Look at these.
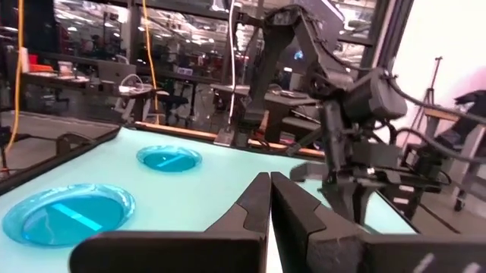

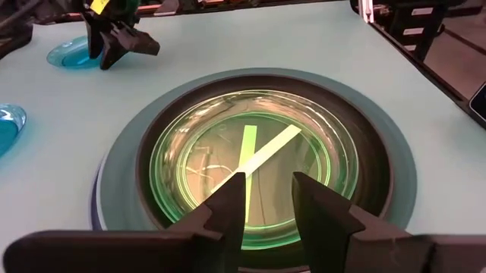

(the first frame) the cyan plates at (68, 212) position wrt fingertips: 11 inches to the left, then 7 inches down, then 8 inches forward.
